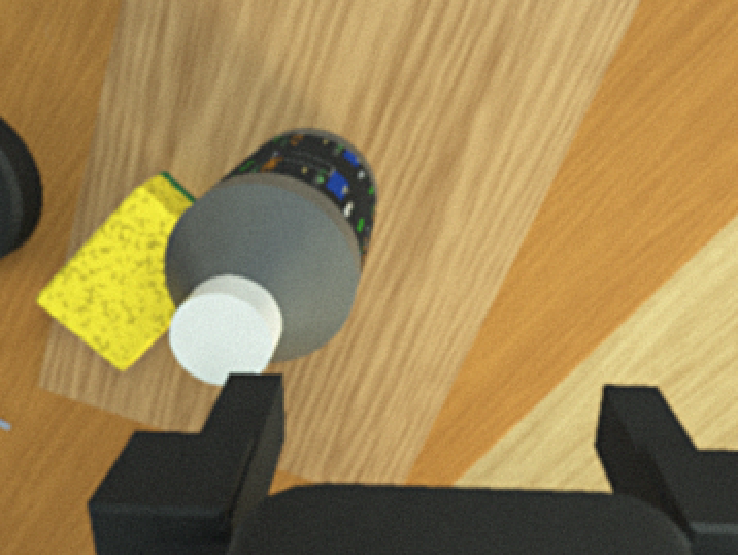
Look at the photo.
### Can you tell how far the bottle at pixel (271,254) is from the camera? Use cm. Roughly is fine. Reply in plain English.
21 centimeters, roughly.

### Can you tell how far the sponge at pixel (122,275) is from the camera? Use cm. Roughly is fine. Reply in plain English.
32 centimeters, roughly.

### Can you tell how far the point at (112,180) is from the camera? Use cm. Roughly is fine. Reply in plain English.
34 centimeters, roughly.

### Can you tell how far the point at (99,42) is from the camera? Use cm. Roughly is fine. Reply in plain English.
31 centimeters, roughly.

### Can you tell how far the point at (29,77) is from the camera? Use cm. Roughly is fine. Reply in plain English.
32 centimeters, roughly.

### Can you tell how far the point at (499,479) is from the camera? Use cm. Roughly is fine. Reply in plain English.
126 centimeters, roughly.

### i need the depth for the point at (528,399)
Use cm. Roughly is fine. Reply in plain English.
I'd say 37 centimeters.

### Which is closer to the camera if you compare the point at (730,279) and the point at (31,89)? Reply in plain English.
The point at (31,89) is closer to the camera.

